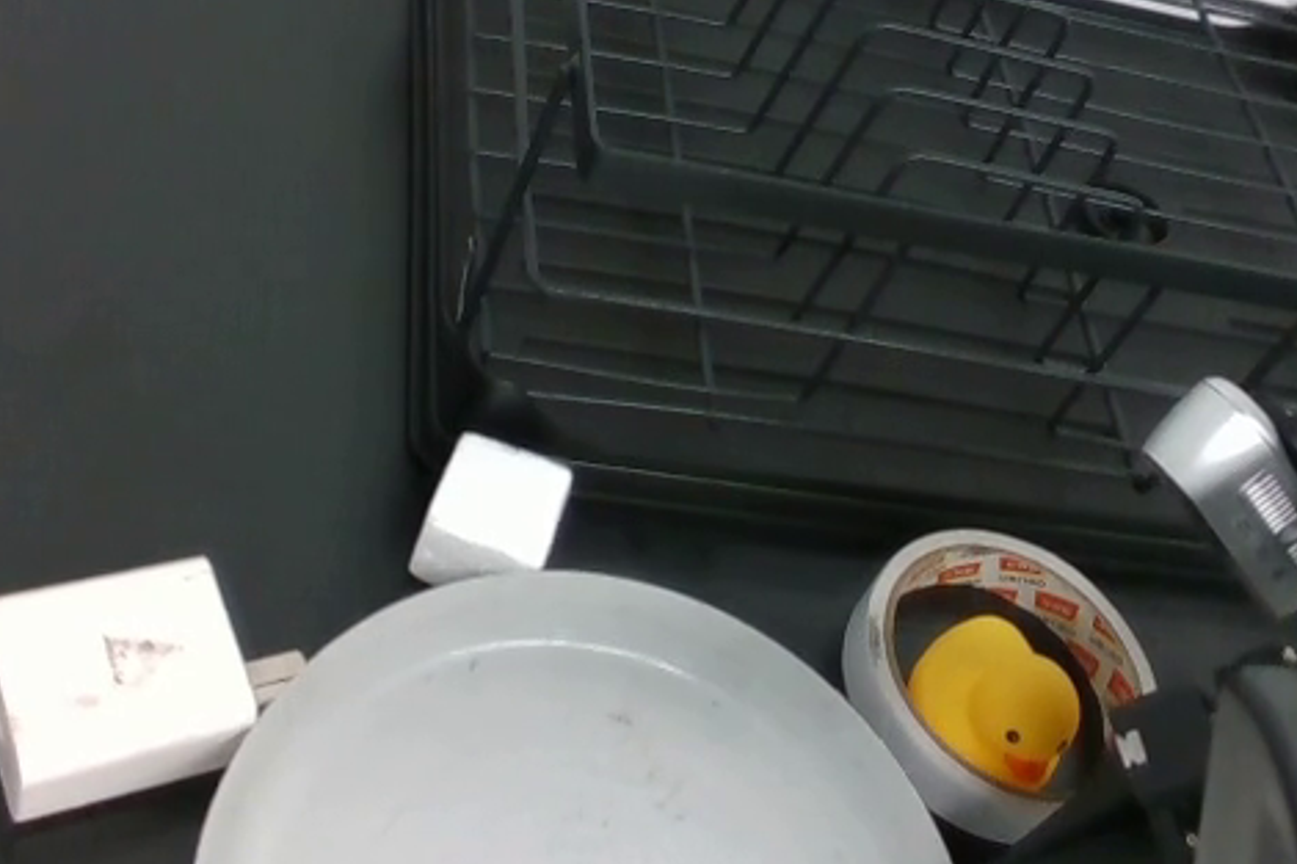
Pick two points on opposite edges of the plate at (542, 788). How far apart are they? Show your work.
True span ≈ 18.1 cm
Opposite edges: (219, 789), (912, 789)
Span in the image = 912 - 219 = 693 px
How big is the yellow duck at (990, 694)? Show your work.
True span ≈ 5.0 cm
Opposite edges: (933, 642), (1059, 758)
Span in the image = √((1059 - 933)² + (758 - 642)²) = 171 px
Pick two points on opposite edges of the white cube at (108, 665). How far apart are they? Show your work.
True span ≈ 5.1 cm
Opposite edges: (88, 582), (139, 788)
Span in the image = √((139 - 88)² + (788 - 582)²) = 212 px
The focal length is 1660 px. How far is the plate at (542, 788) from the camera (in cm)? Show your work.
Distance = focal length · true span / span in the image = 1660 · 18.1 / 693 = 43.4 cm
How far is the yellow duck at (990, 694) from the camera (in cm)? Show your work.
Distance = focal length · true span / span in the image = 1660 · 5.0 / 171 = 48.5 cm
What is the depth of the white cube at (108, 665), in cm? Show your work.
Distance = focal length · true span / span in the image = 1660 · 5.1 / 212 = 39.9 cm
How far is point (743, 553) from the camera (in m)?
0.508
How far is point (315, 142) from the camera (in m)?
0.572
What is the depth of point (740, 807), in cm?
44.5
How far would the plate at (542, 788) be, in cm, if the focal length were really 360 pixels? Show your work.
Distance = focal length · true span / span in the image = 360 · 18.1 / 693 = 9.4 cm
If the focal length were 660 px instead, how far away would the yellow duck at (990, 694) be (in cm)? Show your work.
Distance = focal length · true span / span in the image = 660 · 5.0 / 171 = 19.3 cm
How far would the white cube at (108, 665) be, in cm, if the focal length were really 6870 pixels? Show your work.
Distance = focal length · true span / span in the image = 6870 · 5.1 / 212 = 165.3 cm
